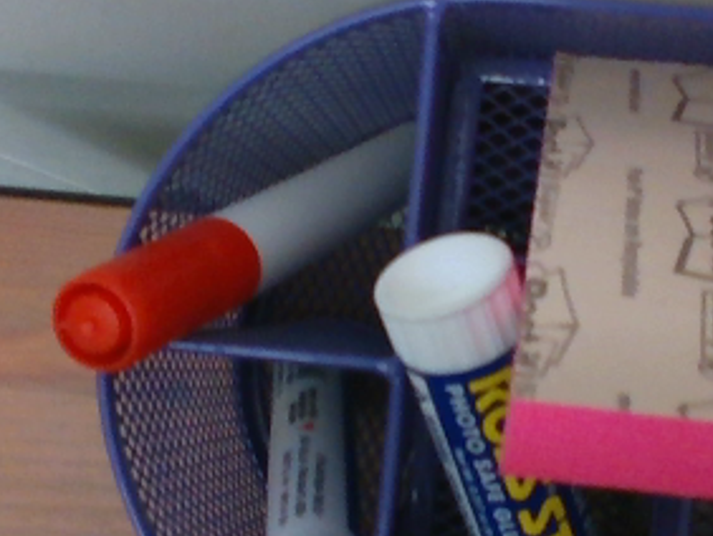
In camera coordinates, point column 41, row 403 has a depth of 0.309 m.
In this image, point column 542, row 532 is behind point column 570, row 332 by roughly 0.038 m.
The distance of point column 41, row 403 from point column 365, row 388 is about 0.066 m.
